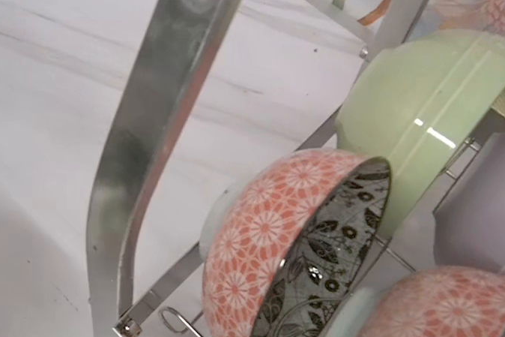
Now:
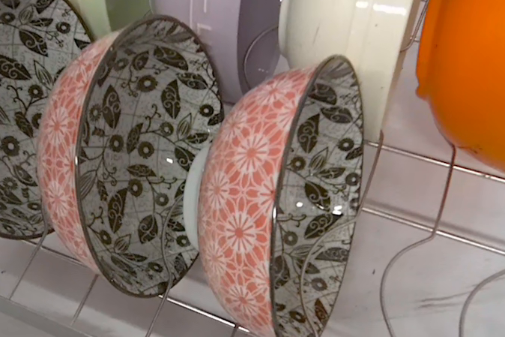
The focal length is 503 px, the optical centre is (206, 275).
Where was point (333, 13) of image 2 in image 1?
out of view
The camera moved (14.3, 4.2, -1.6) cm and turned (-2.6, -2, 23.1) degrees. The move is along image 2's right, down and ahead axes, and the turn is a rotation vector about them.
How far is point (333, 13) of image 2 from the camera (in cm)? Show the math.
Same point in image 1: out of view, so can't triangulate
Estimated depth ≈ 22.4 cm
